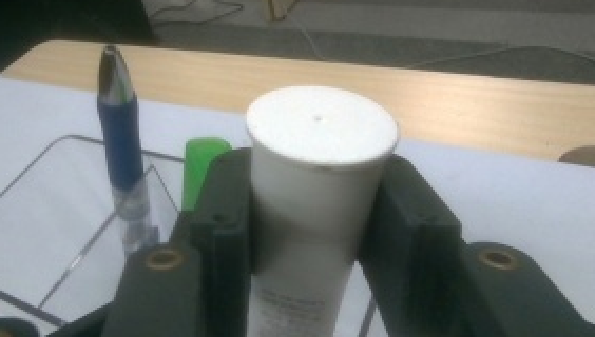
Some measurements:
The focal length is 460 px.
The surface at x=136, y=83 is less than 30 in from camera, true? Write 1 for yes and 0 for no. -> 1
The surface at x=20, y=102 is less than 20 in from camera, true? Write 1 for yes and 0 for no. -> 1
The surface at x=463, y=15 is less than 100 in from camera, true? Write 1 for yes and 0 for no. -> 1
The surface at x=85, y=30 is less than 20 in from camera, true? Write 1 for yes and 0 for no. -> 0
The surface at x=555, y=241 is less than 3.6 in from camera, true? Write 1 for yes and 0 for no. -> 0
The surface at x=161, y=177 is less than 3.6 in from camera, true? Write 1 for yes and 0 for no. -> 0
